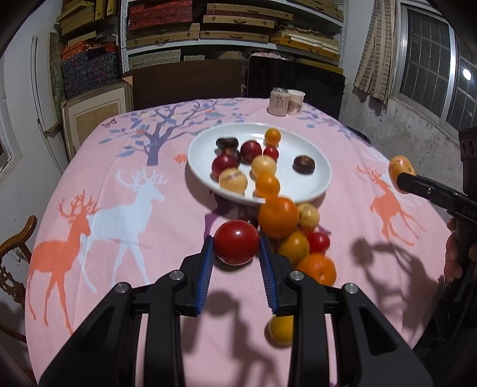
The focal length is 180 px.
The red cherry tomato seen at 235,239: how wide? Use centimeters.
roughly 2.9 centimeters

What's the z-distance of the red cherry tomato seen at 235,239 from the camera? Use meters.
roughly 0.108 meters

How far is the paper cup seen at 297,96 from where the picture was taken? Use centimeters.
roughly 53.2 centimeters

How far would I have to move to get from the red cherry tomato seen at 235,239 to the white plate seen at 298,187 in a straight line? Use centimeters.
roughly 21.5 centimeters

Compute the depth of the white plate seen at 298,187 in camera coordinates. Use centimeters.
roughly 29.2 centimeters

